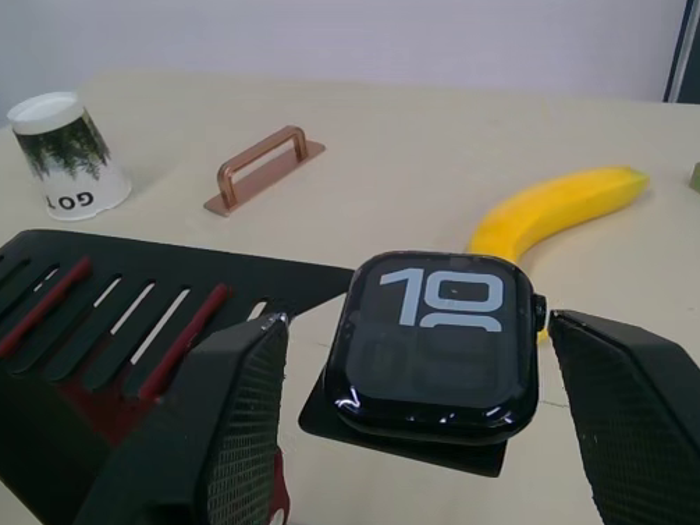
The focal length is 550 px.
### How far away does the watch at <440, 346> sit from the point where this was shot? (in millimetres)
99

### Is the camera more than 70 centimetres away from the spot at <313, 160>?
no

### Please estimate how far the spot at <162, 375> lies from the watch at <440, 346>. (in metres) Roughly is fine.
0.07

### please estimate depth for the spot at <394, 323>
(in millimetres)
104

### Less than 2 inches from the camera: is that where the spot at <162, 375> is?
no

